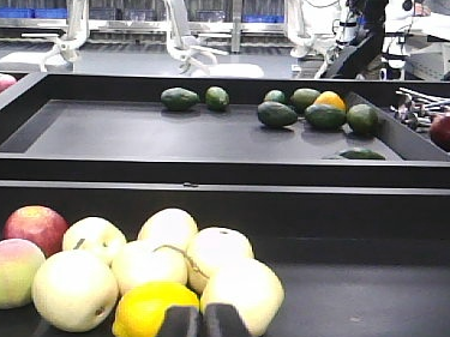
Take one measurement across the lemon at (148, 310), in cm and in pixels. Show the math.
Real span: about 8.0 cm
Edges: (116, 336), (181, 284)
Apparent span = sqrt((181 - 116)^2 + (336 - 284)^2) = 83 px
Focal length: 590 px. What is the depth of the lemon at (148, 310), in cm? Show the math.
Distance from the camera = focal length * real span / apparent span = 590 * 8.0 / 83 = 56.9 cm
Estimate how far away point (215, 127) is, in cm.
134.5
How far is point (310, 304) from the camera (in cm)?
67.1
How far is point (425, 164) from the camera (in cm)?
91.1
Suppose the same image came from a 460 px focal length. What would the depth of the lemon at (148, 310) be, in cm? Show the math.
Distance from the camera = focal length * real span / apparent span = 460 * 8.0 / 83 = 44.3 cm
